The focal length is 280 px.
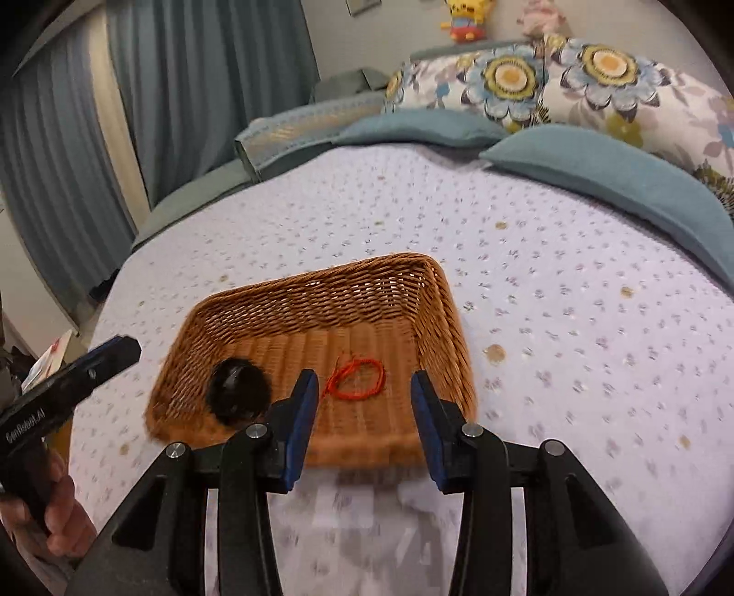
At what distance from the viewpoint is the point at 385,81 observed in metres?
1.245

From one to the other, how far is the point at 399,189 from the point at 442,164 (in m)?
0.151

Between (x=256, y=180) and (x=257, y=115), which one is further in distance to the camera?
(x=257, y=115)

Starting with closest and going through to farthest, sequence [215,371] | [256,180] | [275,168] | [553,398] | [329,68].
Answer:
[553,398]
[215,371]
[275,168]
[256,180]
[329,68]

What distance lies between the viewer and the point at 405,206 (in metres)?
0.517

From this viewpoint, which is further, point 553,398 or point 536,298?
point 536,298

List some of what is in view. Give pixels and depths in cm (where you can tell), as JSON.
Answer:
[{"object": "black watch", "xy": [239, 390], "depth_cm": 21.5}, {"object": "lilac flowered cover", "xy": [574, 321], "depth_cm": 24.5}, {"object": "brown wicker basket", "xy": [441, 294], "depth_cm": 22.4}, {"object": "red string bracelet", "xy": [358, 378]}]

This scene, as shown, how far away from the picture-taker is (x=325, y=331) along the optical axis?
0.982 ft

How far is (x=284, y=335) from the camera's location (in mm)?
310

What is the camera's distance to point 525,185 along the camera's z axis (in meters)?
0.467

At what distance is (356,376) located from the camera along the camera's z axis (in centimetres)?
24.4

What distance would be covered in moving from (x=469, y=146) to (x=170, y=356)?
703 millimetres

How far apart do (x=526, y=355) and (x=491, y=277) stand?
13.2 centimetres

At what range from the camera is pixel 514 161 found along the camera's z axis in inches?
18.74

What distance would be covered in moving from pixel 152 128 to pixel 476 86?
201.9 centimetres

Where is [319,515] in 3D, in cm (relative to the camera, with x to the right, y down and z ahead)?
(-3.5, 15.9, 16.8)

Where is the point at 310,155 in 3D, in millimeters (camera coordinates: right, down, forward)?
(-214, -595, 991)

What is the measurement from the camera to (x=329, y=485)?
18.7 centimetres
